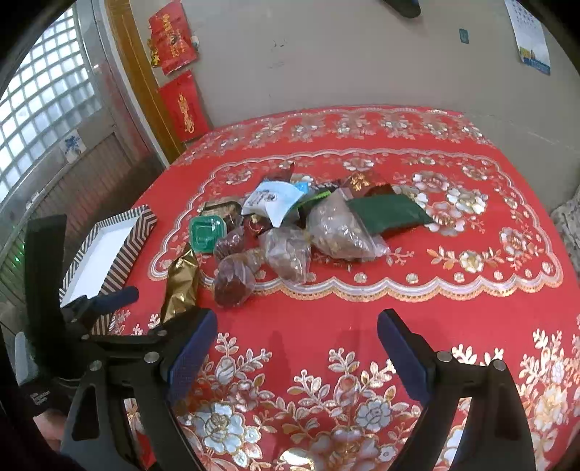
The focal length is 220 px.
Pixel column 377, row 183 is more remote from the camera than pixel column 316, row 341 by 0.074 m.
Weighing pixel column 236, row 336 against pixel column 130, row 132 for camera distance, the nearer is pixel column 236, row 336.
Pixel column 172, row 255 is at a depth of 0.275 m.
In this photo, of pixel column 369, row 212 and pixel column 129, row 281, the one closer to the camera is pixel column 369, row 212.
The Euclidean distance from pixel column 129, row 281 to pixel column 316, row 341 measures 0.283 m.
